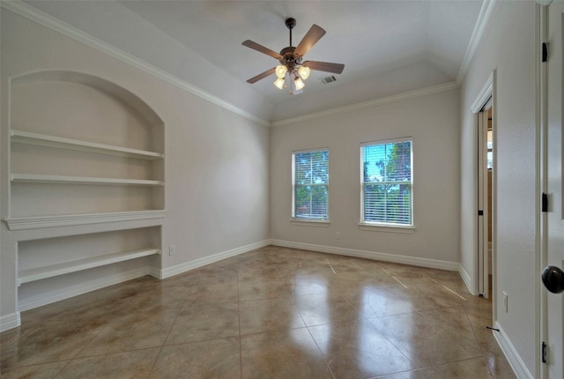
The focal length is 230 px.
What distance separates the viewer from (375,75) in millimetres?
3928

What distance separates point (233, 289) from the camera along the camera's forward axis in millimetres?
2992

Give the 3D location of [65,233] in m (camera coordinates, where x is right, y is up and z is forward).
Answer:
(-2.33, -0.47, 2.48)

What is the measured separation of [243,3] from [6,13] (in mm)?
2161

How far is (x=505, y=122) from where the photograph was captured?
6.05ft

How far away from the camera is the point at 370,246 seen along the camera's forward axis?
432 cm

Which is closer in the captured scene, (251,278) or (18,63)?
(18,63)

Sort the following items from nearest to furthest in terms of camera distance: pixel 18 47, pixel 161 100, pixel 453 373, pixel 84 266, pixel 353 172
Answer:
pixel 453 373 → pixel 18 47 → pixel 84 266 → pixel 161 100 → pixel 353 172

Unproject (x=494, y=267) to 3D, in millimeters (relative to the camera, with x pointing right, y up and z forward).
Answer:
(1852, -679, 2010)

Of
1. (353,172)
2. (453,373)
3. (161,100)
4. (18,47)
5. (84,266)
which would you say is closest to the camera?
(453,373)

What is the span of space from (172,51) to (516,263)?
169 inches

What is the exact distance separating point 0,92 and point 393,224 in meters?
5.21

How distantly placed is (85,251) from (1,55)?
2.15m

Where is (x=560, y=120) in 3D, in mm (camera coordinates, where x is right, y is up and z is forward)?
(1293, 322, 1074)

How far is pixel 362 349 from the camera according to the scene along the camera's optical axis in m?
1.82

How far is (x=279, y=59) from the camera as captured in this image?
8.63 feet

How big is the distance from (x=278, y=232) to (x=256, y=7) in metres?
4.20

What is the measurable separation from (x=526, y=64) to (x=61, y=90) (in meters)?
4.30

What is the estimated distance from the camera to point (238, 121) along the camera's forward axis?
475 centimetres

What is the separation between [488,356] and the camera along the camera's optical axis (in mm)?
1742

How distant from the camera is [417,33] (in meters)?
2.93

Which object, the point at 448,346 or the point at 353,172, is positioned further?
the point at 353,172
